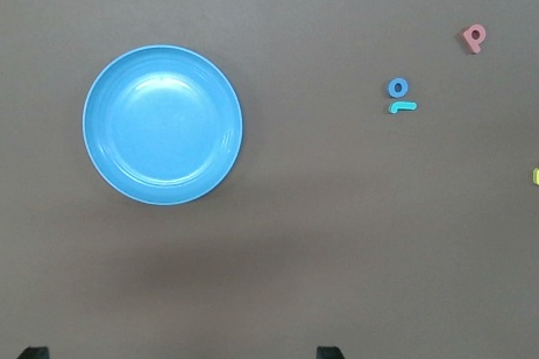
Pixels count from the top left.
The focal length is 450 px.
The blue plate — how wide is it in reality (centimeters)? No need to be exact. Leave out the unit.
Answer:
20
